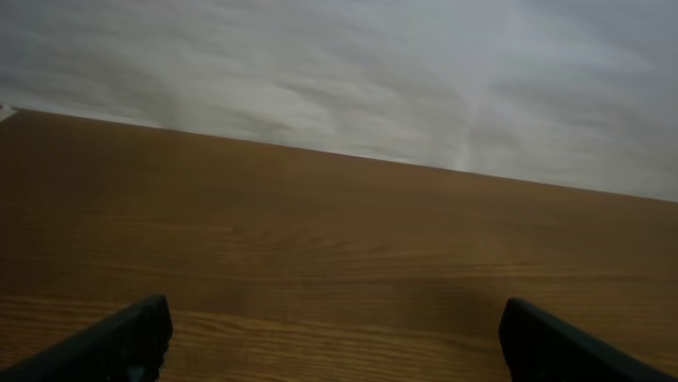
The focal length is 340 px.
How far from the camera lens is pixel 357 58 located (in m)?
0.57

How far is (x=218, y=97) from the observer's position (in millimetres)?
594

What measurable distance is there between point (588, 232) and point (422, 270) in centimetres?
32.9

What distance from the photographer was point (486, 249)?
0.46 meters

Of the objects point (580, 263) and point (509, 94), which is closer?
point (580, 263)

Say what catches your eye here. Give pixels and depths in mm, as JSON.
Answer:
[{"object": "grey wall", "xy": [339, 73], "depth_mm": 579}]

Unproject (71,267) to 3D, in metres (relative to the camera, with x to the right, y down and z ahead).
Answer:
(-0.250, 0.073, 0.328)

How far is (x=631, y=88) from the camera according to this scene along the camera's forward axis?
23.20 inches

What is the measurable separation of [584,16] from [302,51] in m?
0.45

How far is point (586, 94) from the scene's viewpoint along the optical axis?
595 mm

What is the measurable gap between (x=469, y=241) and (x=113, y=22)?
0.62 m

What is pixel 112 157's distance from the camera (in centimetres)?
51.2

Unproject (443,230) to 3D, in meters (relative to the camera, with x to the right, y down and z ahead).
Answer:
(0.156, 0.054, 0.479)

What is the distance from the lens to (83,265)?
1.090ft

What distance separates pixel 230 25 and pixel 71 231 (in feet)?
1.21

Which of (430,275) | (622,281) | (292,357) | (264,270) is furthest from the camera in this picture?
(622,281)

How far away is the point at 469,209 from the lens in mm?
543

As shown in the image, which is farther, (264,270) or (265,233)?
(265,233)
